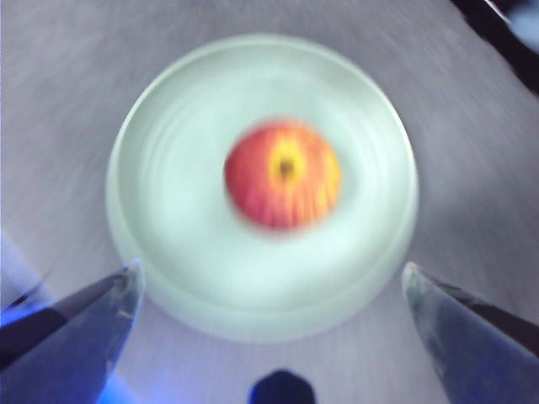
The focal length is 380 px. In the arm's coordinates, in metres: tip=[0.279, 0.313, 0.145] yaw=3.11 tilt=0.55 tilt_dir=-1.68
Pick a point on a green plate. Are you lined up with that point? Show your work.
Green plate: pixel (238, 281)
Spot straight below the gripper: (265, 270)
Gap right in the image ~ -0.018 m
Gap up in the image ~ -0.008 m
Image right, in the arm's axes = (cos(yaw), sin(yaw)) = (cos(3.11), sin(3.11)) = (-1.000, 0.032)
Image up, in the arm's axes = (-sin(yaw), cos(yaw)) = (-0.032, -1.000)
Move = gap right * image right + gap up * image up = -0.018 * (-1.000, 0.032) + (-0.008) * (-0.032, -1.000) = (0.018, 0.007) m
Goal = tip + move = (0.279, 0.313) + (0.018, 0.007) = (0.297, 0.320) m
Length of the move = sqrt(0.018**2 + 0.007**2) = 0.019 m
Lined up (within 0.02 m)? 0.019 < 0.02, so yes
